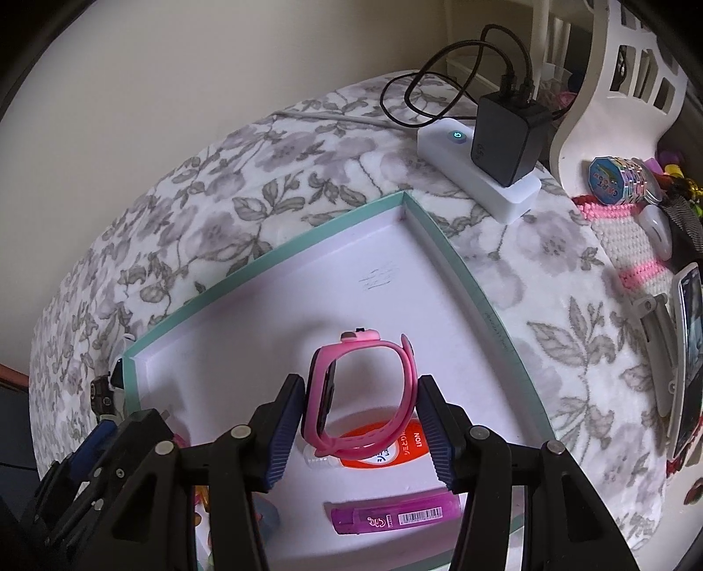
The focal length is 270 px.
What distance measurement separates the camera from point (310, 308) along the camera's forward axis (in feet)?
0.63

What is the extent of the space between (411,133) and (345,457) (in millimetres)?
288

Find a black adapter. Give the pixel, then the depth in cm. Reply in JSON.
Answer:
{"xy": [505, 136], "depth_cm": 12.8}

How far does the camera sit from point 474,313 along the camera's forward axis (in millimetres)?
160

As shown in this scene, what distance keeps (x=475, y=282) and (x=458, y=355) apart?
4.8 cm

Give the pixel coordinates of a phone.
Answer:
(690, 330)

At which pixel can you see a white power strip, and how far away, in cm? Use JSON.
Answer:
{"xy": [479, 176], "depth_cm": 17.6}

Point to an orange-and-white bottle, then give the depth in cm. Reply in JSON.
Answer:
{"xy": [411, 448], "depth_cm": 13.2}

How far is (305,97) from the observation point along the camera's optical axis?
13.05 inches

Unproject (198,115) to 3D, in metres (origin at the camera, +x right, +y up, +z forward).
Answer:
(-0.245, 0.301, 0.284)

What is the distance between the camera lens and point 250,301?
202 mm

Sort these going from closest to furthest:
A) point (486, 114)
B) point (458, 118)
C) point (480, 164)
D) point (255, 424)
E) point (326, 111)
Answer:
point (255, 424) → point (486, 114) → point (480, 164) → point (458, 118) → point (326, 111)

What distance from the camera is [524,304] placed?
165 mm

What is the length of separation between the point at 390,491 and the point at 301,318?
0.436 feet

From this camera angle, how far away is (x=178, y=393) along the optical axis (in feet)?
0.63

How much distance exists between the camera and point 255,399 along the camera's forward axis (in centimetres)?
17.7

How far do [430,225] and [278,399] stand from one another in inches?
5.50

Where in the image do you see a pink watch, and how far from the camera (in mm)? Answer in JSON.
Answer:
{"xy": [365, 382], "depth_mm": 168}

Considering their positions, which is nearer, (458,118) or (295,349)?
(295,349)

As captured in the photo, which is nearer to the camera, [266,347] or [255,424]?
[255,424]

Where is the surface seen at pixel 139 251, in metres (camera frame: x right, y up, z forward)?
(-0.291, 0.078, 0.270)

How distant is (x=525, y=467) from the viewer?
61 mm

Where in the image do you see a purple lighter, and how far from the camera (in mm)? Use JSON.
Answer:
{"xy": [396, 516], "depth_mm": 126}
